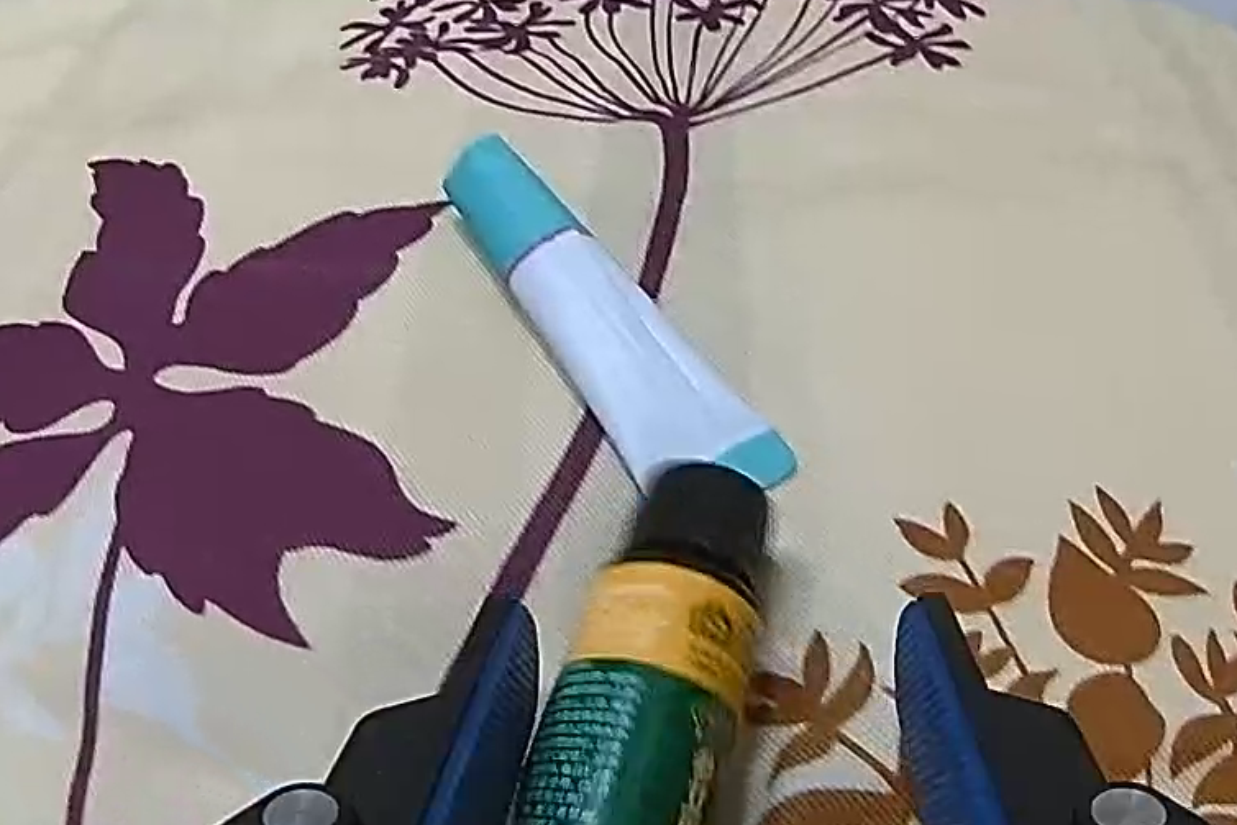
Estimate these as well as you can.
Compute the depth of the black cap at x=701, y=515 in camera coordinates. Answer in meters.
0.131 m
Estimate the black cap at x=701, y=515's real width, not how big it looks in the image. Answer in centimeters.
1.7 cm
